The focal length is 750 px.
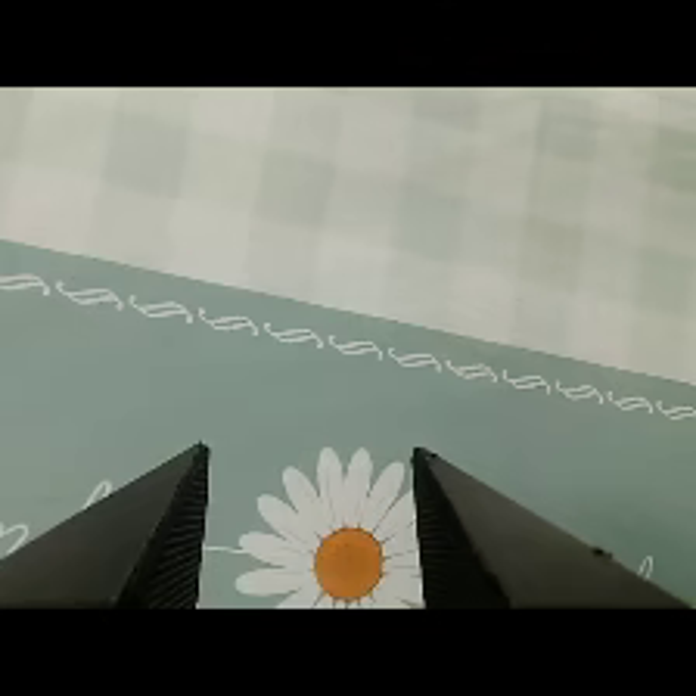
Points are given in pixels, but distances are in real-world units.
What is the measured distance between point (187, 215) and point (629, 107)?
279mm

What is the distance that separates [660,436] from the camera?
0.45 metres

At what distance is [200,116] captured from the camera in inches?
15.20

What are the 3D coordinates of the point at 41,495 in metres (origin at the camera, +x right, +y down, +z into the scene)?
(-0.133, 0.064, 0.353)

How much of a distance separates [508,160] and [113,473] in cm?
27.9

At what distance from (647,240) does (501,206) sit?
100mm

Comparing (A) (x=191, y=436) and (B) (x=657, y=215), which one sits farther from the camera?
(B) (x=657, y=215)

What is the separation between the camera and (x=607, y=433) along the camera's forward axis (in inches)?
17.29

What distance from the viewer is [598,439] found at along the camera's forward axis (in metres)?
0.44

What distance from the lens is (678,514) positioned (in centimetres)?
44.8

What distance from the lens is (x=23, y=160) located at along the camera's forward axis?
361mm

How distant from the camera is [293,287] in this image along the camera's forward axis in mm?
394

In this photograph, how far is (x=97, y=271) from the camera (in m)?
0.37

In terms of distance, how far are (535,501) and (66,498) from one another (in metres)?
0.25

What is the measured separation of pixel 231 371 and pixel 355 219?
0.11 metres

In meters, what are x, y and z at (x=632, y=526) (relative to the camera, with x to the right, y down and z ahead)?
(0.181, 0.098, 0.438)

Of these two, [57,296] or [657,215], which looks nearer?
[57,296]

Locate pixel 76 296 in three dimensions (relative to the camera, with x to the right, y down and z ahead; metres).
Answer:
(-0.121, -0.031, 0.364)

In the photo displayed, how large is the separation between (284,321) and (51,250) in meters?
0.12

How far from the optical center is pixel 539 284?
434 millimetres
